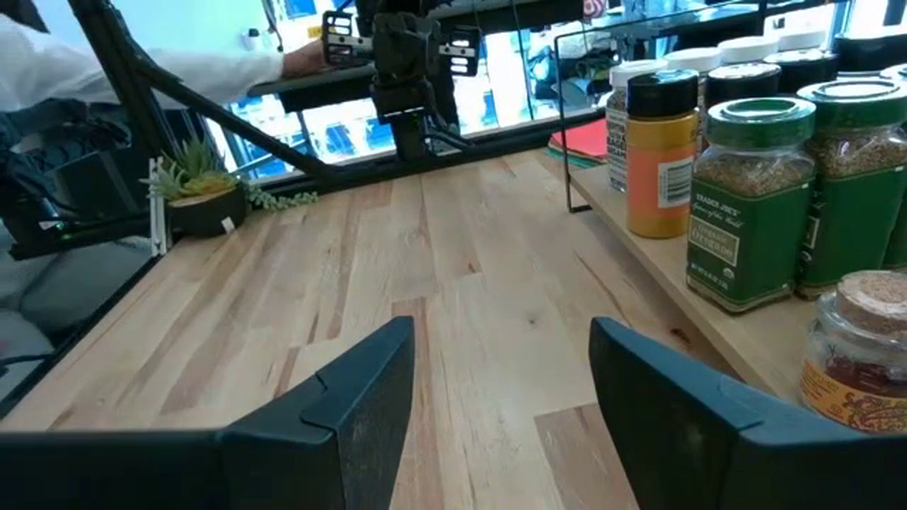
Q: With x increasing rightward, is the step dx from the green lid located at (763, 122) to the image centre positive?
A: no
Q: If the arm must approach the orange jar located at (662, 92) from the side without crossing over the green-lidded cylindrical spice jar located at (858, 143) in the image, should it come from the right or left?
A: left
